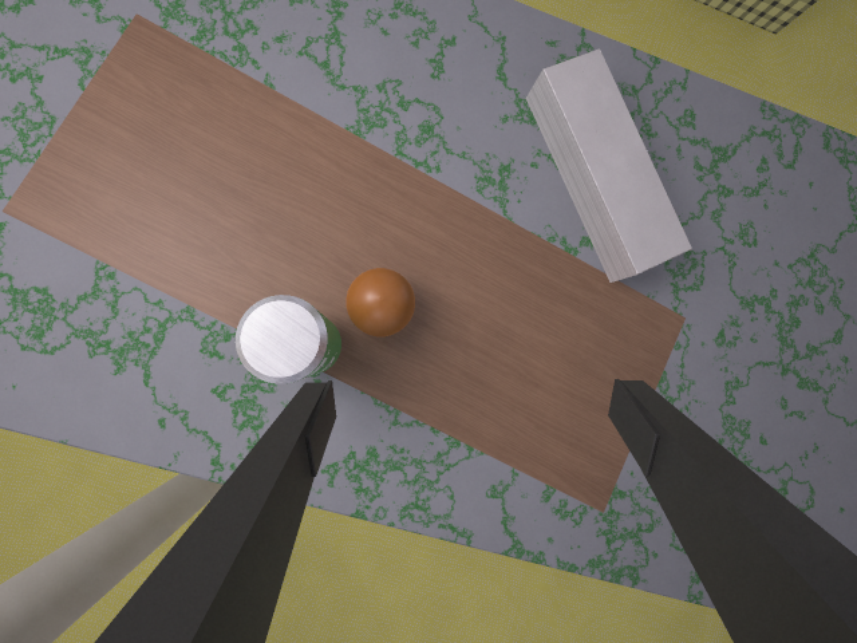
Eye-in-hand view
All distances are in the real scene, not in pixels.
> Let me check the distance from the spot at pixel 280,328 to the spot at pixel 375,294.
10.0 centimetres.
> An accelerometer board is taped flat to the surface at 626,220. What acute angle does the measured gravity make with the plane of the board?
90°.
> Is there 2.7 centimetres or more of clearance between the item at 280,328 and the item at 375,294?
No.
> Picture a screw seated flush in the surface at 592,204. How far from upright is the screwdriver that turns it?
90°.
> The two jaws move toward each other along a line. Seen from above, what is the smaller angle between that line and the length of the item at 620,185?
66°.
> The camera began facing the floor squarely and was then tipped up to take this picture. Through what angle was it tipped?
9°.
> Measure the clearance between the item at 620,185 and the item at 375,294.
18.8 centimetres.
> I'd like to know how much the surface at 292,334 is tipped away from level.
0°.
